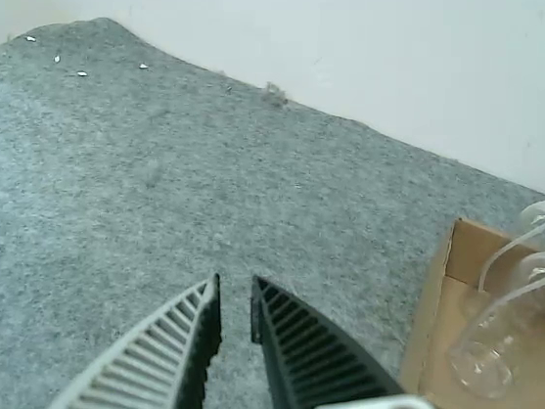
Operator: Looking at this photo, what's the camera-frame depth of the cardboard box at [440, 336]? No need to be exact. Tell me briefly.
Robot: Estimated at 32 cm.
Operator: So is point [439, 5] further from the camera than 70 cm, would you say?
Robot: No
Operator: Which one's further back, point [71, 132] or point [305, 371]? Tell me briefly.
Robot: The more distant is point [71, 132].
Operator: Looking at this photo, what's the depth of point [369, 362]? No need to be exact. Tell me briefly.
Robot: Depth: 9 cm.
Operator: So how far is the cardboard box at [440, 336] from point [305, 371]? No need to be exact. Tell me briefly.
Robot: The distance is about 26 cm.
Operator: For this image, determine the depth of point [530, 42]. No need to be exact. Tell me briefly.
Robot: I'd say 40 cm.
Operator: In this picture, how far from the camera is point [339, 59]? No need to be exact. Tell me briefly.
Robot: Point [339, 59] sits about 50 cm away.
